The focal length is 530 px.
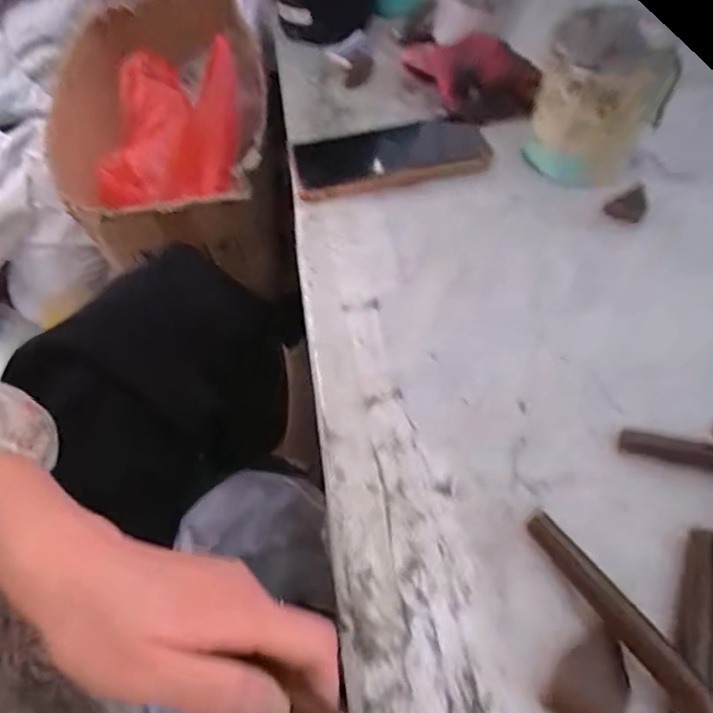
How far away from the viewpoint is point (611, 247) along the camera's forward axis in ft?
1.24

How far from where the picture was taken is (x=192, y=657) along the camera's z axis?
185mm

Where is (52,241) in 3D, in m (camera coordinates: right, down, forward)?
(-0.488, -0.185, 0.838)

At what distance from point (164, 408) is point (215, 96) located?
609 mm

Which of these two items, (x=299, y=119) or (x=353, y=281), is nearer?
(x=353, y=281)

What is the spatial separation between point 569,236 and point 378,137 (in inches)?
7.49

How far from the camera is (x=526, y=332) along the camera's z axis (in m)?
0.34

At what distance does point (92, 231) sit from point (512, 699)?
2.104ft

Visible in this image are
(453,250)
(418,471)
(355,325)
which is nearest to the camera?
(418,471)

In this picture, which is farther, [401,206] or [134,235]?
[134,235]

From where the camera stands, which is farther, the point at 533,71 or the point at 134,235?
the point at 134,235

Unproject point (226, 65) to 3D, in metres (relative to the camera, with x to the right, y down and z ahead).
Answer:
(-0.201, -0.449, 0.815)

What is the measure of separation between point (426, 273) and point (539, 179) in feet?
0.48

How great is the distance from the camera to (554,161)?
0.43 m

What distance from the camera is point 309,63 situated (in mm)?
626

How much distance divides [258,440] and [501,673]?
330 millimetres

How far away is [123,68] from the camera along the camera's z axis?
0.73 meters

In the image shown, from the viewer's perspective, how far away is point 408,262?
0.38 m

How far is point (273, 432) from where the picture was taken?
0.51 m

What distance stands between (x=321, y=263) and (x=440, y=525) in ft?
0.70

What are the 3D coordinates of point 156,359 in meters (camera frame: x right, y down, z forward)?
(-0.177, 0.002, 0.462)

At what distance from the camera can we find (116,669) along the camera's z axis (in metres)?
0.18

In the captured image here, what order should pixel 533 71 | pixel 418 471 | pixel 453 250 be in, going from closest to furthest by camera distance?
pixel 418 471 < pixel 453 250 < pixel 533 71
